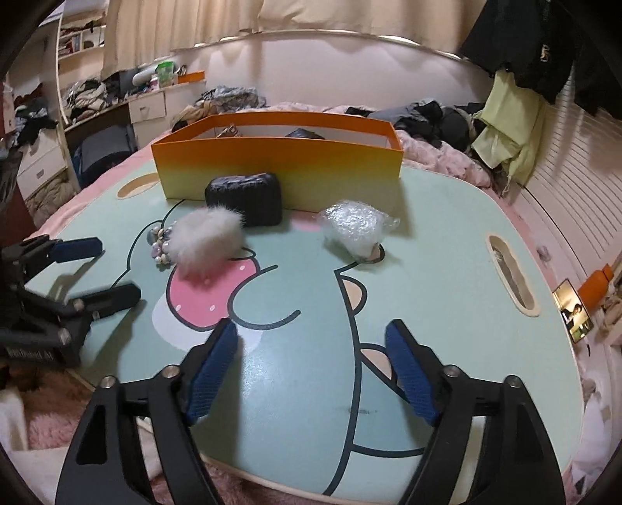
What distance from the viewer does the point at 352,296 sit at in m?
0.15

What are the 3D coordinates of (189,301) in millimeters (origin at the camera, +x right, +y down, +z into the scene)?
(-77, 26, 140)

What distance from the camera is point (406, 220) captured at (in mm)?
212

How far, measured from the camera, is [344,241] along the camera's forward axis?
16.0 centimetres

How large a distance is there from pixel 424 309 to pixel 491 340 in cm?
5.7

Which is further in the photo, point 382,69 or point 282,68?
point 282,68

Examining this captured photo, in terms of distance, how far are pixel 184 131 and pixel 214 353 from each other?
26.3cm

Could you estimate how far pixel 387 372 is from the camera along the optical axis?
4.43 inches

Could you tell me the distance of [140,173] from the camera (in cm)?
29.0

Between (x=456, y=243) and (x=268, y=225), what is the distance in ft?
0.56

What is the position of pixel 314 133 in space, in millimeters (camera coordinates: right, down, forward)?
(5, -142, 243)

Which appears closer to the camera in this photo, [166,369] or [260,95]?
[166,369]

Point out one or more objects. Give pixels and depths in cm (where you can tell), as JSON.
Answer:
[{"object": "slot handle", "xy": [511, 276], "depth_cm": 16.6}, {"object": "orange bottle", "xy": [597, 285]}, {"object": "cartoon-printed table", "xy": [311, 368], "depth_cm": 11.5}, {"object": "orange-to-yellow box", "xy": [272, 167], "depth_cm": 18.2}, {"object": "pastel bead bracelet", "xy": [159, 248]}, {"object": "black case", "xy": [246, 198], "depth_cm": 17.6}]

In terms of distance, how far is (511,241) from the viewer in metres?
0.20

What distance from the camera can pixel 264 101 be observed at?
1233mm

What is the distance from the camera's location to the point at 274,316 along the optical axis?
0.14 meters

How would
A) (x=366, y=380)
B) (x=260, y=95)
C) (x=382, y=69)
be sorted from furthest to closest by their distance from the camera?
(x=260, y=95) > (x=382, y=69) > (x=366, y=380)

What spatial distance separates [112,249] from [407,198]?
30.8cm
